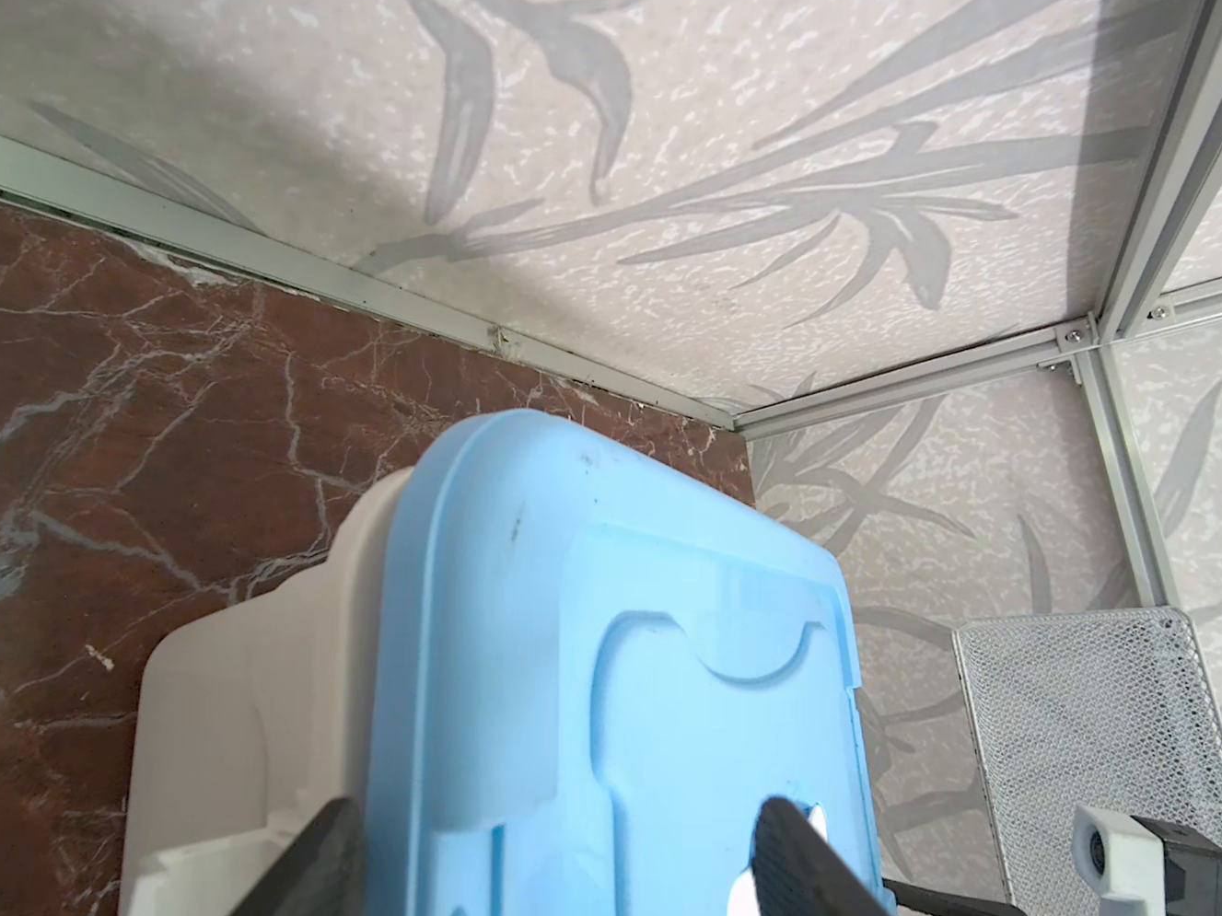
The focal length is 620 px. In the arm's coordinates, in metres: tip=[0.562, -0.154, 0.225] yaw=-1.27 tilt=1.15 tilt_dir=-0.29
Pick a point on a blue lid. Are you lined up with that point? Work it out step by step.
Blue lid: at (616, 684)
Going straight down, the gripper lands at: (414, 827)
Error right in the image: about 0.067 m
Error up in the image: about 0.028 m
Image right, in the arm's axes = (cos(yaw), sin(yaw)) = (cos(-1.27), sin(-1.27)) = (0.296, -0.955)
Image up, in the arm's axes = (-sin(yaw), cos(yaw)) = (0.955, 0.296)
Move = error right * image right + error up * image up = 0.067 * (0.296, -0.955) + 0.028 * (0.955, 0.296) = (0.047, -0.056) m
Target = tip + move = (0.562, -0.154) + (0.047, -0.056) = (0.609, -0.210) m
Length of the move = sqrt(0.047^2 + (-0.056)^2) = 0.073 m
Lined up (within 0.02 m)? 0.073 >= 0.02, so no
